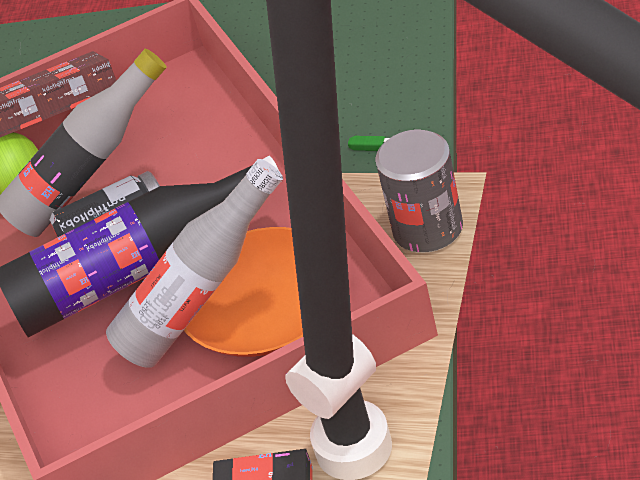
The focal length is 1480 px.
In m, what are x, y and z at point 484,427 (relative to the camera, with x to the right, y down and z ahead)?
(0.252, 0.288, 2.274)

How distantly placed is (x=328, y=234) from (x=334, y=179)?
2.24 inches

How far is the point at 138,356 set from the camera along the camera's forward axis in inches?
56.16

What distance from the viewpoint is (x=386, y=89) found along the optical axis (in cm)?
172.1

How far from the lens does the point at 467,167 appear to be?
2.695 meters

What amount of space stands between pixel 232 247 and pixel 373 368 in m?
0.197

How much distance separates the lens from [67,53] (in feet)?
5.810

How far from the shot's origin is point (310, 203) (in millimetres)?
1070

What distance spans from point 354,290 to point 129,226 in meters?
0.235

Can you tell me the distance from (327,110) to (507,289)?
1505 millimetres

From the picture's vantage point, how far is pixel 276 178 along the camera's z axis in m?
1.372

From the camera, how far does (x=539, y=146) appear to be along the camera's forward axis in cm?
269.6

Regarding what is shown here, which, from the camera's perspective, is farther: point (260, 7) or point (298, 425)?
point (260, 7)

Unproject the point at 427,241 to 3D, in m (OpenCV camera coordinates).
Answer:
(0.109, 0.002, 1.503)

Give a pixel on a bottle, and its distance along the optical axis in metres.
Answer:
[76, 149], 1.544 metres

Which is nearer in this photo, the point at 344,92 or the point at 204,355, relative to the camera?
the point at 204,355

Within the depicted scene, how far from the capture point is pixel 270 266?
60.35 inches

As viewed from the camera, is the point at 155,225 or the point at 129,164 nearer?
the point at 155,225
